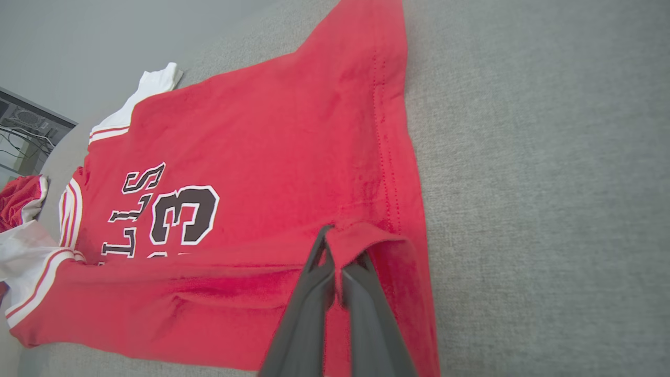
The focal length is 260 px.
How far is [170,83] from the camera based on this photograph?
0.263 m

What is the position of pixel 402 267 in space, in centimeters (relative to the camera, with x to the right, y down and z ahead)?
(2.9, 2.5, 10.9)

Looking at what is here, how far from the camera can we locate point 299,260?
12.5cm

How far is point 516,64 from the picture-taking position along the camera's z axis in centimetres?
12.3

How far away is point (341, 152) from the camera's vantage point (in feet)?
0.447

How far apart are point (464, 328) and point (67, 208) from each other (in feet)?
1.284

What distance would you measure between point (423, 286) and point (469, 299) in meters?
0.017

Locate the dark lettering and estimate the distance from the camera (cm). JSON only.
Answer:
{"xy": [130, 215], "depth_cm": 21.6}

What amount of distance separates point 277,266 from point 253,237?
31 mm

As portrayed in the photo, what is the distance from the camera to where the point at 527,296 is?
3.58 inches

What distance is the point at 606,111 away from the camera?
0.324ft

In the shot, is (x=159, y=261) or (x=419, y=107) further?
(x=159, y=261)

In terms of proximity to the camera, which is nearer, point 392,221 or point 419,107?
point 392,221

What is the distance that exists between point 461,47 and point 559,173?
3.44 inches

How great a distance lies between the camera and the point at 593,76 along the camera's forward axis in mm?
106

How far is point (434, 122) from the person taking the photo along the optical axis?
131mm

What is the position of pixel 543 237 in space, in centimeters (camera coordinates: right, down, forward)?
(7.8, 1.1, 9.4)

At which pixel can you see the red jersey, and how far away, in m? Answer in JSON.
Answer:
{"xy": [261, 131], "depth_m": 0.174}

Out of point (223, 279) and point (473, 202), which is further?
point (223, 279)
